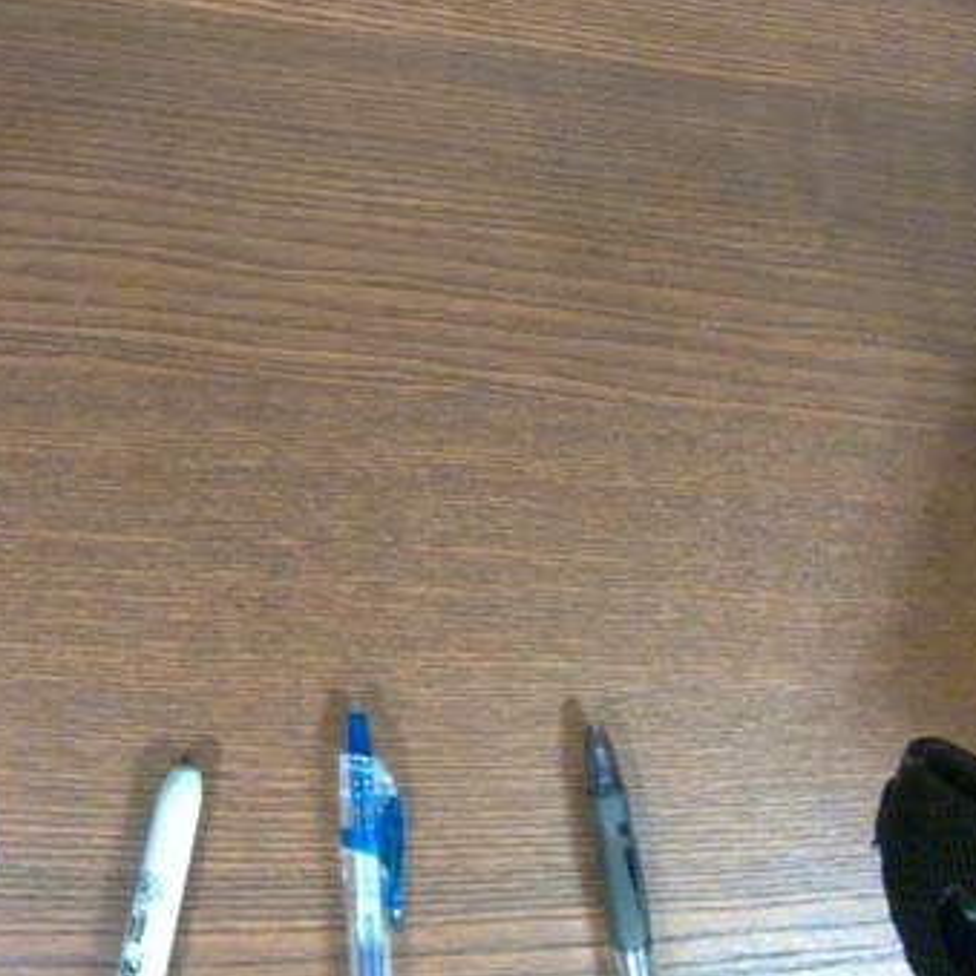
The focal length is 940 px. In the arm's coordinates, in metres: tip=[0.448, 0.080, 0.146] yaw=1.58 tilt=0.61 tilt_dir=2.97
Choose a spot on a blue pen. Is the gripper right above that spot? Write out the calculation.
Blue pen: pixel (369, 793)
Where the gripper would land: (366, 672)
Error right in the image ~ 0.002 m
Error up in the image ~ -0.029 m
Image right, in the arm's axes = (cos(yaw), sin(yaw)) = (cos(1.58), sin(1.58)) = (-0.009, 1.000)
Image up, in the arm's axes = (-sin(yaw), cos(yaw)) = (-1.000, -0.009)
Move = error right * image right + error up * image up = 0.002 * (-0.009, 1.000) + (-0.029) * (-1.000, -0.009) = (0.029, 0.002) m
Target = tip + move = (0.448, 0.080) + (0.029, 0.002) = (0.477, 0.082) m
Length of the move = sqrt(0.029**2 + 0.002**2) = 0.029 m
Lined up (within 0.02 m)? 0.029 >= 0.02, so no
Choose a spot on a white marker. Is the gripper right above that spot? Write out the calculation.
White marker: pixel (177, 804)
Where the gripper would land: (366, 672)
Error right in the image ~ -0.046 m
Error up in the image ~ -0.032 m
Image right, in the arm's axes = (cos(yaw), sin(yaw)) = (cos(1.58), sin(1.58)) = (-0.009, 1.000)
Image up, in the arm's axes = (-sin(yaw), cos(yaw)) = (-1.000, -0.009)
Move = error right * image right + error up * image up = -0.046 * (-0.009, 1.000) + (-0.032) * (-1.000, -0.009) = (0.032, -0.046) m
Target = tip + move = (0.448, 0.080) + (0.032, -0.046) = (0.480, 0.034) m
Length of the move = sqrt(0.032**2 + (-0.046)**2) = 0.056 m
Lined up (within 0.02 m)? 0.056 >= 0.02, so no
